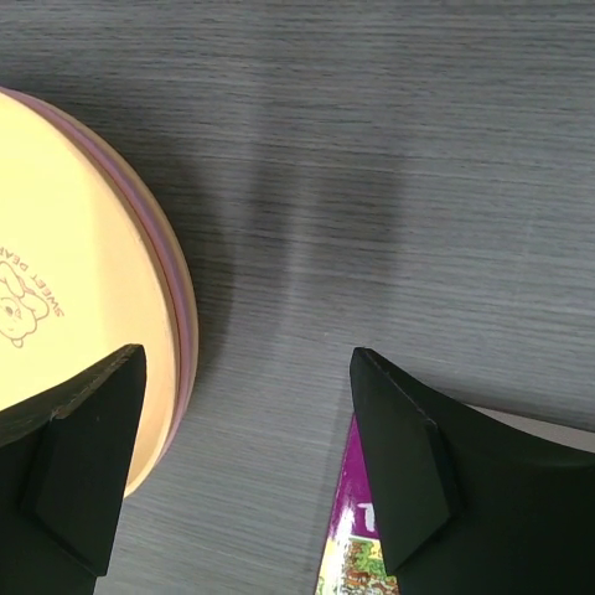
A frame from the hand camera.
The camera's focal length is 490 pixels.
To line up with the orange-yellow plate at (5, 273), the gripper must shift left.
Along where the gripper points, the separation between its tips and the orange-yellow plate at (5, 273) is 2.9 inches.
